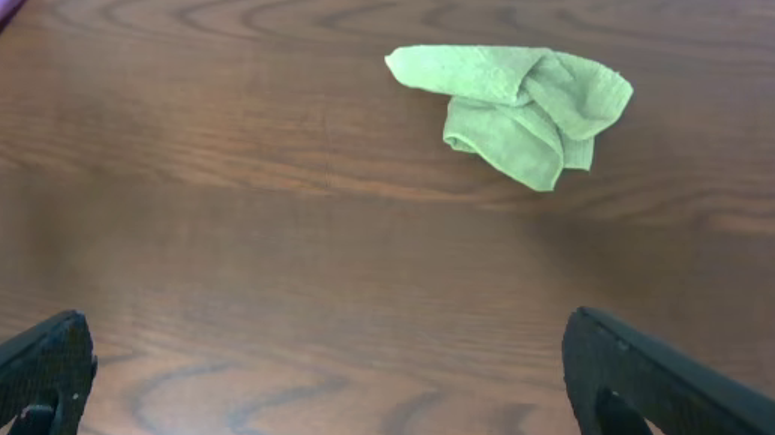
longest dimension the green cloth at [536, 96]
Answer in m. 0.217 m
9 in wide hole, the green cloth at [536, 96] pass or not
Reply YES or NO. YES
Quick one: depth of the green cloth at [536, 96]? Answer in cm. 51.4 cm
